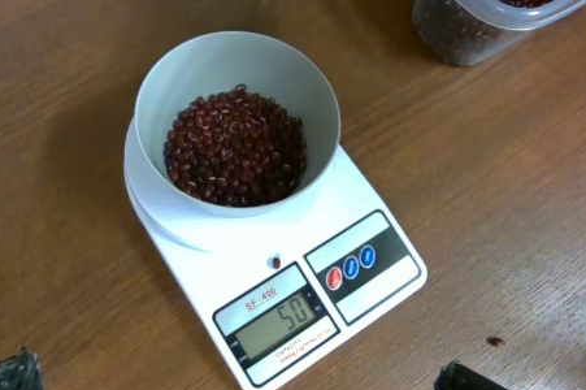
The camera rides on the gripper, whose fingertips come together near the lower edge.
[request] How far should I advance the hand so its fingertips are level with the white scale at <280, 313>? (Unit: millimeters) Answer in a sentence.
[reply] The approach-axis offset between the TCP and the white scale at <280, 313> is 155 millimeters.
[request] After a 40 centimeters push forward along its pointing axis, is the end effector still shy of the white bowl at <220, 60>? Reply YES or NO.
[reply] NO.
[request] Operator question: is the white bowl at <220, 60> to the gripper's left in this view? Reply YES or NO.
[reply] YES.
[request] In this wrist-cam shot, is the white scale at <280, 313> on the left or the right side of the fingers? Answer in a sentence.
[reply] Relative to the end effector, the white scale at <280, 313> falls on the right.
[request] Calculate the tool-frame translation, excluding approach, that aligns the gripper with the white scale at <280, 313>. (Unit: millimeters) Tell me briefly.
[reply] You'd move 24 millimeters right and 96 millimeters down.
